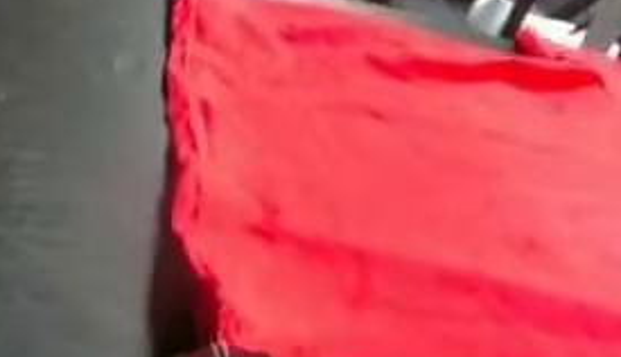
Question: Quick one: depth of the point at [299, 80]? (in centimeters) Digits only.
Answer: 45.5

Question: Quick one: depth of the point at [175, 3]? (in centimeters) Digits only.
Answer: 50.2

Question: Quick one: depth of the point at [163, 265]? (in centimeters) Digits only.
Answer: 28.6

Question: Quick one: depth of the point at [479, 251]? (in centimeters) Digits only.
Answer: 35.5

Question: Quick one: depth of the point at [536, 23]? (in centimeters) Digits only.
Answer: 292.8

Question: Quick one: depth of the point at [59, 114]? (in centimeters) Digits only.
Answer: 35.2

